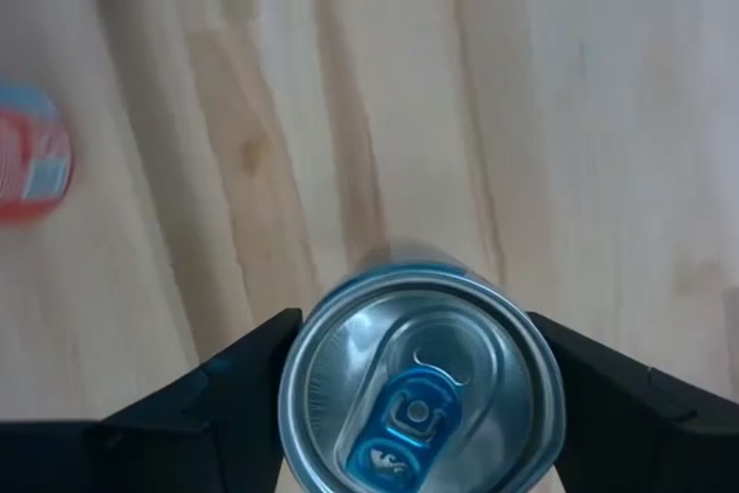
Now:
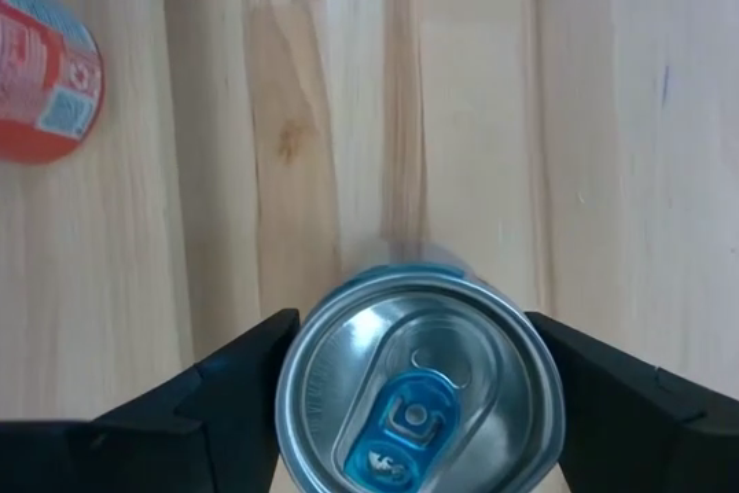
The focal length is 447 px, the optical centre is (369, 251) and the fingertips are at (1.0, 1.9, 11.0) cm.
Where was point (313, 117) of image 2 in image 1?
[266, 130]
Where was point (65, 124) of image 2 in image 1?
[46, 189]
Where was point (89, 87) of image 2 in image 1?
[60, 149]
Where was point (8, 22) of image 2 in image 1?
out of view
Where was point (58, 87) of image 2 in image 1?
[34, 161]
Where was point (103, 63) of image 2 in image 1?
[67, 124]
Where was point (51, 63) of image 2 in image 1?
[24, 145]
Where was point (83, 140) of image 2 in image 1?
[64, 195]
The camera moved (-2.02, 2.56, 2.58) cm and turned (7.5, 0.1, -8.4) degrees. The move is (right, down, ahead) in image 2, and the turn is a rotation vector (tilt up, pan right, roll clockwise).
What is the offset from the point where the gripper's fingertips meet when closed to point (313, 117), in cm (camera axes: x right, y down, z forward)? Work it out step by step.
In image 1: (266, 130)
Lens distortion: small
With the camera's turn undone = (266, 130) rotated by (-7.5, -0.1, 8.4) degrees = (282, 177)
Disparity in y = 177 - 117 = 60 px
Pixels from centre = 177 - 251 = -74 px
Depth = (focal length × move down - pixels from centre × move ahead) / disparity = (447 × 2.56 - (-74) × 2.58) / 60 = (1144.32 - (-190.92)) / 60 = 1335.24 / 60 = 22.3 cm
Right of the camera = (x - centre x) × depth / focal length = (313 - 369) × 22.3 / 447 = -2.8 cm
Down from the camera = (y - centre y) × depth / focal length = (117 - 251) × 22.3 / 447 = -6.7 cm
Offset = (right, down, depth) - fingertips = (-2.8, -6.7, 22.3) - (1.0, 1.9, 11.0) = (-3.8, -8.6, 11.3) cm
Would the fingertips close on that exact spot? no
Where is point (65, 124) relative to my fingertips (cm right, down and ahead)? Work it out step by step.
In image 1: (46, 189)
Lens distortion: small
With the camera's turn undone = (46, 189) rotated by (-7.5, -0.1, 8.4) degrees = (58, 202)
Disparity in y = 202 - 124 = 78 px
Pixels from centre = 202 - 251 = -49 px
Depth = (focal length × move down - pixels from centre × move ahead) / disparity = (447 × 2.56 - (-49) × 2.58) / 78 = (1144.32 - (-126.42)) / 78 = 1270.74 / 78 = 16.3 cm
Right of the camera ≈ -11.3 cm
Down from the camera ≈ -4.7 cm
Offset = (right, down, depth) - fingertips = (-11.3, -4.7, 16.3) - (1.0, 1.9, 11.0) = (-12.3, -6.6, 5.3) cm
Would the fingertips close on that exact spot? no
